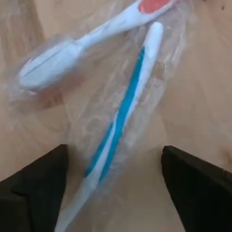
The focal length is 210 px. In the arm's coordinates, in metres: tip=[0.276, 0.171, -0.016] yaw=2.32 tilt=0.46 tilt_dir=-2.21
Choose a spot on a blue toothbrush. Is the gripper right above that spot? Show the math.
Blue toothbrush: pixel (121, 116)
Spot straight below the gripper: (113, 152)
Error right in the image ≈ 0.003 m
Error up in the image ≈ 0.016 m
Image right, in the arm's axes = (cos(yaw), sin(yaw)) = (cos(2.32), sin(2.32)) = (-0.681, 0.732)
Image up, in the arm's axes = (-sin(yaw), cos(yaw)) = (-0.732, -0.681)
Move = error right × image right + error up × image up = 0.003 × (-0.681, 0.732) + 0.016 × (-0.732, -0.681) = (-0.014, -0.009) m
New position = tip + move = (0.276, 0.171) + (-0.014, -0.009) = (0.262, 0.162) m
Length of the move = √((-0.014)² + (-0.009)²) = 0.017 m
Lined up (within 0.02 m)? 0.017 < 0.02, so yes
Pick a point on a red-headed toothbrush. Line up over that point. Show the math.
Red-headed toothbrush: pixel (79, 45)
Spot straight below the gripper: (113, 152)
Error right in the image ≈ -0.013 m
Error up in the image ≈ 0.043 m
Image right, in the arm's axes = (cos(yaw), sin(yaw)) = (cos(2.32), sin(2.32)) = (-0.681, 0.732)
Image up, in the arm's axes = (-sin(yaw), cos(yaw)) = (-0.732, -0.681)
Move = error right × image right + error up × image up = -0.013 × (-0.681, 0.732) + 0.043 × (-0.732, -0.681) = (-0.023, -0.039) m
New position = tip + move = (0.276, 0.171) + (-0.023, -0.039) = (0.253, 0.132) m
Length of the move = √((-0.023)² + (-0.039)²) = 0.045 m
Lined up before moving (within 0.02 m)? 0.045 ≥ 0.02, so no
